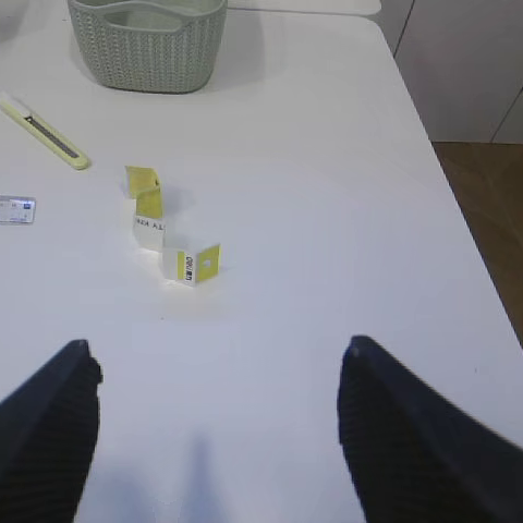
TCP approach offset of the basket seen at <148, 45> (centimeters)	43.7
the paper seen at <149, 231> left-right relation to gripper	left
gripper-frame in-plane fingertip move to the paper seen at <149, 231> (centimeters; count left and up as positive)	4.6, -8.9
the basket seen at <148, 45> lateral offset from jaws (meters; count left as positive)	0.055
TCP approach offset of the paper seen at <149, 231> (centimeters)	27.6
